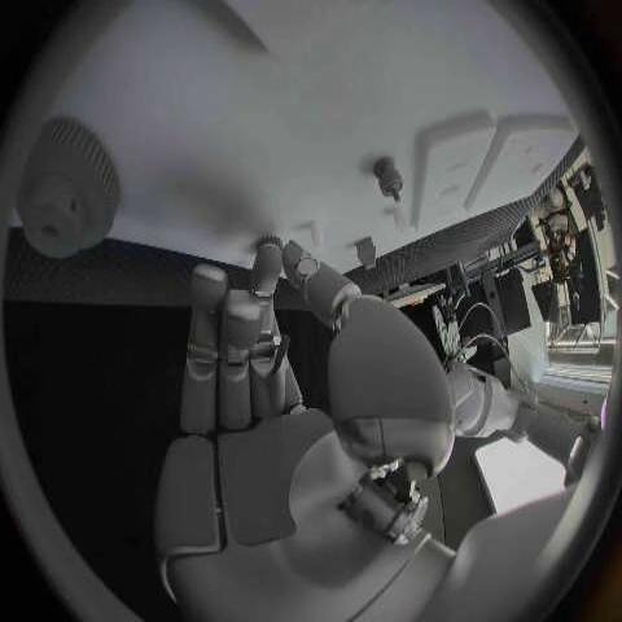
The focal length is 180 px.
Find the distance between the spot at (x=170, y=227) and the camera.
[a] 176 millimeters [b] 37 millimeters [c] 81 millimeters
c
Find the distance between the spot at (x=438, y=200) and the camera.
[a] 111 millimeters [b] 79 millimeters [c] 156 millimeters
a
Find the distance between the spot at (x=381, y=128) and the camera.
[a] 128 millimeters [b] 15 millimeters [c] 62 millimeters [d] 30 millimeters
c
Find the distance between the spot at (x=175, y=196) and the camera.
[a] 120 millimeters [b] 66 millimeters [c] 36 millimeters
b
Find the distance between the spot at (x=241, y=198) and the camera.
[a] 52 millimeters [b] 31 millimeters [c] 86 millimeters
c
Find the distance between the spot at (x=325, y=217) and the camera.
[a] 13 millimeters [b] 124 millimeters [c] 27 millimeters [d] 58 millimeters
b
